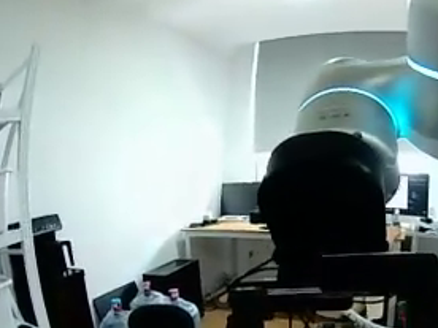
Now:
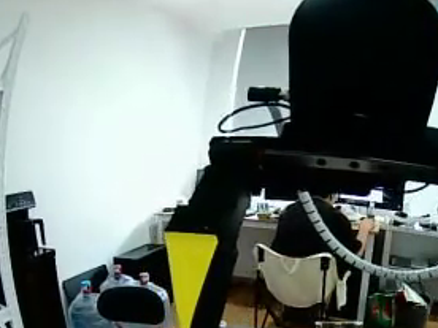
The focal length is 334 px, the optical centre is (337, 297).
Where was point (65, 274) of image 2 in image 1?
[95, 293]
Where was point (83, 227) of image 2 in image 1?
[111, 245]
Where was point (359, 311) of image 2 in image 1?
[389, 318]
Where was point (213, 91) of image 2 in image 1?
[232, 105]
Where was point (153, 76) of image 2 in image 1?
[170, 96]
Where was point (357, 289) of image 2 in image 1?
[386, 297]
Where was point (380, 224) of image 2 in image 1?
[405, 230]
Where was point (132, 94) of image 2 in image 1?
[151, 114]
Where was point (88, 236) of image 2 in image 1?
[117, 254]
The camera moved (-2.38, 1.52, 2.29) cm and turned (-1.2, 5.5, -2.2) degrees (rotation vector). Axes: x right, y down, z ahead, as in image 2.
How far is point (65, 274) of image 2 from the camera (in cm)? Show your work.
Same point in image 1: (95, 293)
Lens distortion: too large to triangulate
Depth ≈ 160.3 cm
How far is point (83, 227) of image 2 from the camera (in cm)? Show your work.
Same point in image 1: (111, 245)
Lens distortion: too large to triangulate
Depth ≈ 169.8 cm
